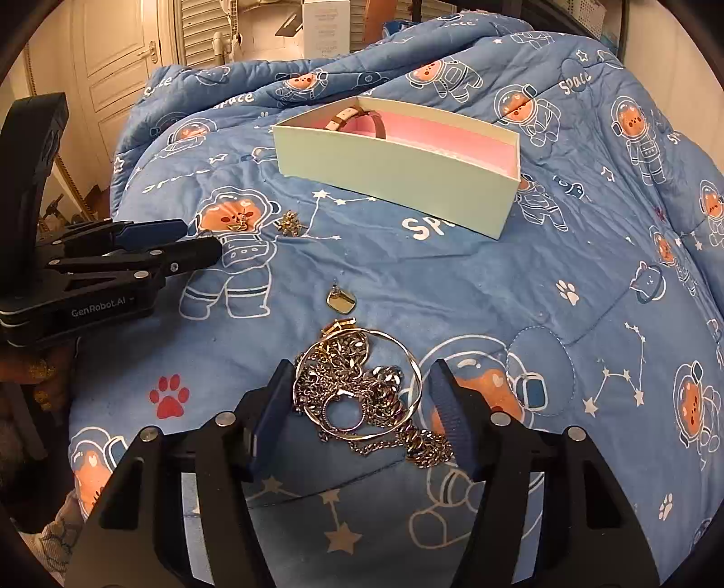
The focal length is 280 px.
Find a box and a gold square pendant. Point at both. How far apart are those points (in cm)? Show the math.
Box: at (394, 168), depth ≈ 18.0 cm
Gold square pendant: at (342, 301), depth ≈ 14.2 cm
Offset in the image plane ≈ 9.7 cm
Depth offset = 18.0 - 14.2 = 3.8 cm
Total distance = √(offset in the image plane² + depth offset²) = √(9.7² + 3.8²) = 10.4 cm
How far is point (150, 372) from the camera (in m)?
0.102
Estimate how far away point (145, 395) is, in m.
0.093
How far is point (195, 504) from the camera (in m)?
0.070
